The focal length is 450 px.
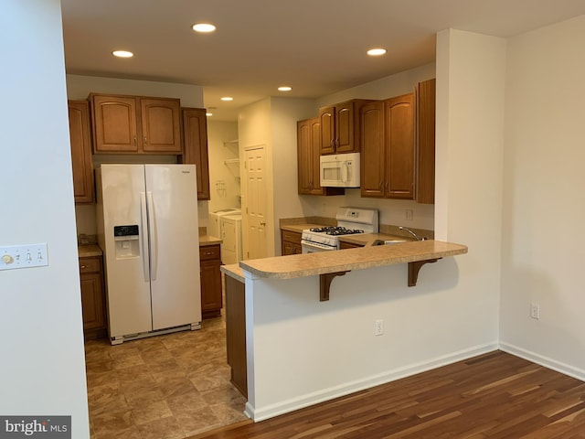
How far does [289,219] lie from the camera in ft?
19.8

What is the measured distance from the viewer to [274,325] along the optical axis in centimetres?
282

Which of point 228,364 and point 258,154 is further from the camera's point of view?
point 258,154

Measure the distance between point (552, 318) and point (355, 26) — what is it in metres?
2.60

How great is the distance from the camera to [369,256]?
2947mm

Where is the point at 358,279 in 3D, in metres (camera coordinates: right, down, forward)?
(0.46, 0.41, 3.11)

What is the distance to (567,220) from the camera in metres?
3.22

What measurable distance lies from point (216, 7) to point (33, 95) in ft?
3.97

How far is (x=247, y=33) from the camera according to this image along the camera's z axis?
3201 millimetres

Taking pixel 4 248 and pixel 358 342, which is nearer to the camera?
pixel 4 248

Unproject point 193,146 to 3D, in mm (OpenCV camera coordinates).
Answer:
(-1068, -782, 4840)

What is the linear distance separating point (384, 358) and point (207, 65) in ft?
9.60

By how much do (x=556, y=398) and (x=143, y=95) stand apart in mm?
4526

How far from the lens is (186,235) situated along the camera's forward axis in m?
4.38

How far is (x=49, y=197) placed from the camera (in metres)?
2.12

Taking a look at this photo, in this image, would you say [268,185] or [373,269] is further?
[268,185]

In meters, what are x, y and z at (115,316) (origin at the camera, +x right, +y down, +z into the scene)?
(-1.63, 0.90, 4.15)

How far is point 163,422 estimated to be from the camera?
110 inches

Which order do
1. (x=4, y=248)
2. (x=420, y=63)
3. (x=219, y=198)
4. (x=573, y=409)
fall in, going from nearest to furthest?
1. (x=4, y=248)
2. (x=573, y=409)
3. (x=420, y=63)
4. (x=219, y=198)

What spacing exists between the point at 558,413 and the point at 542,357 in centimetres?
75

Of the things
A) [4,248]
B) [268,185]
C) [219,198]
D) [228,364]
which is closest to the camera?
[4,248]

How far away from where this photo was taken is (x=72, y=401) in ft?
7.37

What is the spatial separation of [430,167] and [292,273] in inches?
66.9
